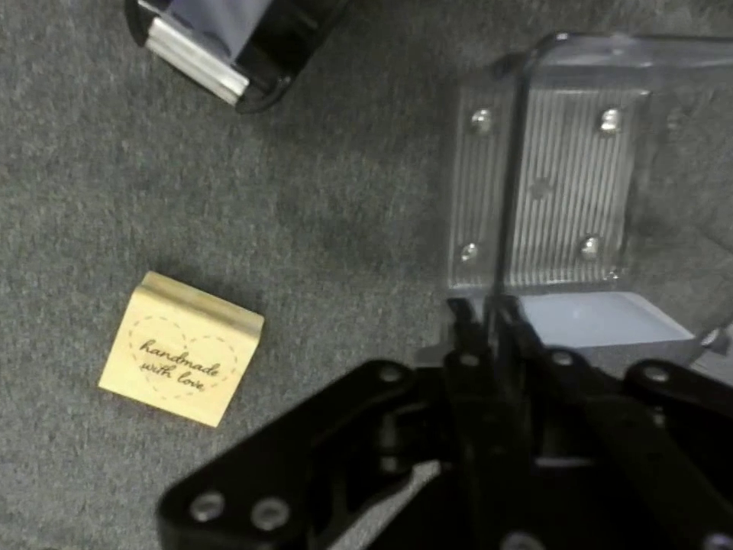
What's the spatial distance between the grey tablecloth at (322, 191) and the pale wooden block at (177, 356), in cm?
around 9.4 centimeters
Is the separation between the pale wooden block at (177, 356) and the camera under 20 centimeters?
no
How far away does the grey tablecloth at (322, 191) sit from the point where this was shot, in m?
around 0.232 meters
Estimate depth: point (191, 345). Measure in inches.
around 9.5 inches
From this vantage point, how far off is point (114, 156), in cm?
around 22.4 centimeters
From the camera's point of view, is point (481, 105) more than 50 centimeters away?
no
